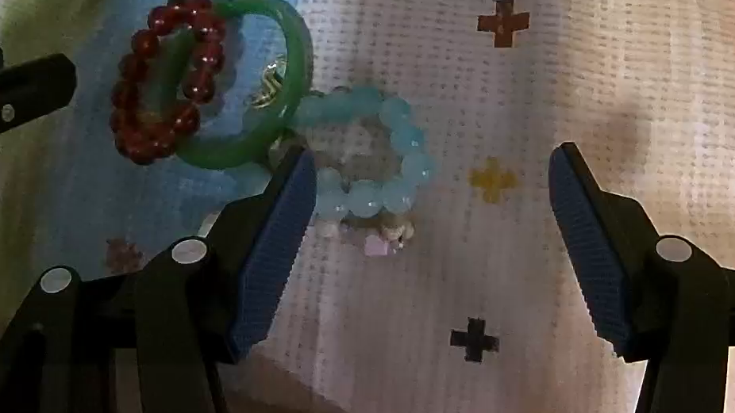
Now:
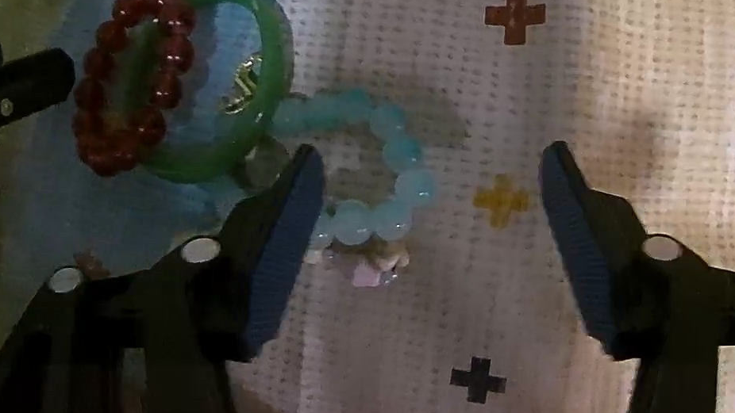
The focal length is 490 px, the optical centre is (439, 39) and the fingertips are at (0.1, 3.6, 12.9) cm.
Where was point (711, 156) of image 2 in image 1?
[679, 143]
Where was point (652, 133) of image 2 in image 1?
[625, 122]
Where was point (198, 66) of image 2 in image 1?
[227, 69]
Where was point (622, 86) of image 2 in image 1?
[597, 81]
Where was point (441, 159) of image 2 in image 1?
[440, 144]
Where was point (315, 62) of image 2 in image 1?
[332, 64]
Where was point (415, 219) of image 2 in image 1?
[418, 196]
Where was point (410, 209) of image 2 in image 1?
[414, 187]
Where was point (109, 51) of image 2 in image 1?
[143, 57]
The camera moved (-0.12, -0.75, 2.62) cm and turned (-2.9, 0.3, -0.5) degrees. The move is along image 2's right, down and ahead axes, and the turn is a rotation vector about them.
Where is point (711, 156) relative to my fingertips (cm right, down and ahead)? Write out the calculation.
Match in image 1: (679, 143)
Lens distortion: too large to triangulate
Depth by eye ≈ 13.8 cm
Right of the camera ≈ 8.8 cm
Down from the camera ≈ 3.8 cm
Offset = (right, down, depth) - fingertips = (8.8, 3.8, 13.8) - (0.1, 3.6, 12.9) = (8.7, 0.2, 0.9) cm
If I closed now, would that point be between the fingertips? no
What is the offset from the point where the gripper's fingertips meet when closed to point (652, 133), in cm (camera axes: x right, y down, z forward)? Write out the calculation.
Match in image 1: (625, 122)
Lens distortion: significant, but it mostly cancels in the depth
Without the rotation = (625, 122) rotated by (2.9, -0.3, 0.5) degrees = (620, 98)
Disparity in y = 98 - 133 = -35 px
Pixels from centre = 98 - 39 = 59 px
Depth = (focal length * move down - pixels from centre * move ahead) / disparity = (490 * (-0.75) - 59 * 2.62) / (-35) = (-367.5 - 154.58) / (-35) = -522.08 / (-35) = 14.9 cm
Right of the camera ≈ 7.0 cm
Down from the camera ≈ 3.1 cm
Offset = (right, down, depth) - fingertips = (7.0, 3.1, 14.9) - (0.1, 3.6, 12.9) = (6.9, -0.5, 2.0) cm
If I closed now, would that point be between the fingertips? no
